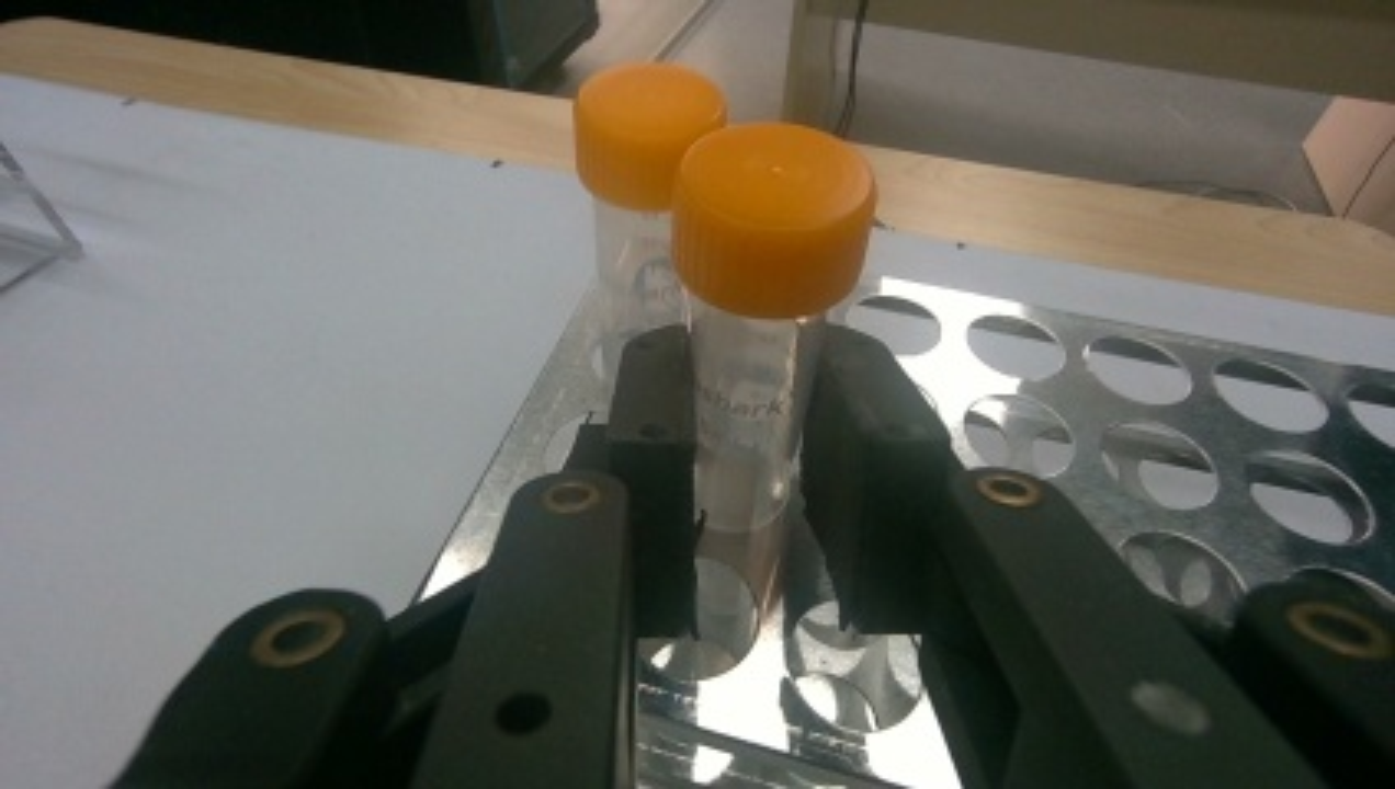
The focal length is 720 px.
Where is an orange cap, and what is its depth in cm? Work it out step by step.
Position in the image: (778, 189)
Opposite edges: (676, 221), (870, 221)
Size in the image = 870 - 676 = 194 px
Actual size ~ 1.7 cm
Depth = focal length * actual size / size in the image = 720 * 1.7 / 194 = 6.3 cm
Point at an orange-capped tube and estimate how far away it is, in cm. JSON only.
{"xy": [653, 106], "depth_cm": 9.3}
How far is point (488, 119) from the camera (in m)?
0.385
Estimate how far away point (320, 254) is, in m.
0.274
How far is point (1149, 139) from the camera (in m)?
1.709
